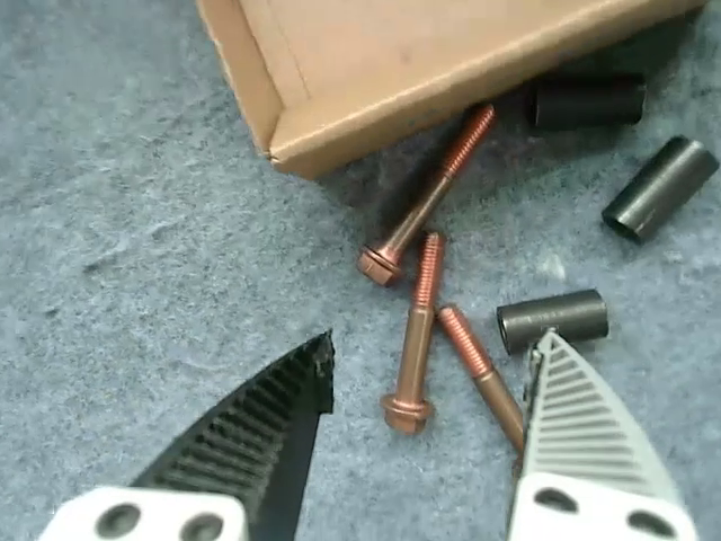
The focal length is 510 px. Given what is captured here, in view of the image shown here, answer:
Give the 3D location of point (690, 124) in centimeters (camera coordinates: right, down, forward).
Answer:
(11.2, -5.0, 17.3)

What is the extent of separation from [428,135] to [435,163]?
0.034 feet

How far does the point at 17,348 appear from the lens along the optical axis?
0.735ft

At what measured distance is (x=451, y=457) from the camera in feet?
0.65

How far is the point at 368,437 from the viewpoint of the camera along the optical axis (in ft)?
0.67

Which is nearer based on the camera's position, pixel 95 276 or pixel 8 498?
pixel 95 276

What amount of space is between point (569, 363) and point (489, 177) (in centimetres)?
9.1

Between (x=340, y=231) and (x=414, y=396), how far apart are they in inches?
2.66

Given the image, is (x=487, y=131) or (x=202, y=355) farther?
(x=202, y=355)

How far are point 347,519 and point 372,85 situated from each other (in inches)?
6.61

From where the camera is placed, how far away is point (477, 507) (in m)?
0.20

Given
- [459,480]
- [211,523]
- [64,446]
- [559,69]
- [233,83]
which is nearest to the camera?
[211,523]

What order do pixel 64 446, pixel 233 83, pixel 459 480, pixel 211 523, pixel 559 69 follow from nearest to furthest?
1. pixel 211 523
2. pixel 233 83
3. pixel 559 69
4. pixel 459 480
5. pixel 64 446

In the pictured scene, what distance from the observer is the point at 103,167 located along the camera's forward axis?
0.21 metres

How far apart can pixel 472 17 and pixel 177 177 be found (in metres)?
0.13

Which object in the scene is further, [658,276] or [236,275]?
[236,275]

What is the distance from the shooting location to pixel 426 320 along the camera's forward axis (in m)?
0.19

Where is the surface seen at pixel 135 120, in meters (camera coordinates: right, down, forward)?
(-0.090, -0.060, 0.205)

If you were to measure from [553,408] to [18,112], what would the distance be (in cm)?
23.3

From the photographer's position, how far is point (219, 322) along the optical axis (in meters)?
0.21

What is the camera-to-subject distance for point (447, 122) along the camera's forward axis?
185mm

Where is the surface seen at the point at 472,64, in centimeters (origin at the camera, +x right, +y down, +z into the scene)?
(2.9, -5.3, 13.1)

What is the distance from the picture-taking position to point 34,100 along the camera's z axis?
0.21 m
